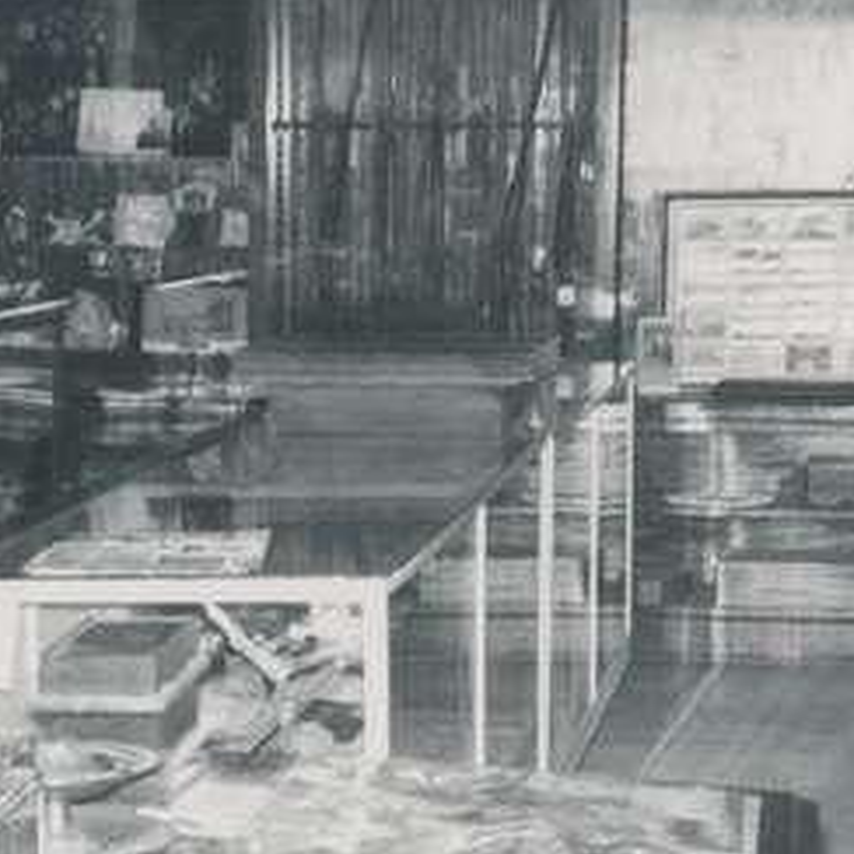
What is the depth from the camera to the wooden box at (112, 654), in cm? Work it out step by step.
Opposite edges: (41, 652), (199, 652)
Physical span across the line of sight ≈ 22.1 cm
Span in the image = 199 - 41 = 158 px
Focal length ≈ 2840 px
Distance = focal length × physical span / span in the image = 2840 × 22.1 / 158 = 397.2 cm
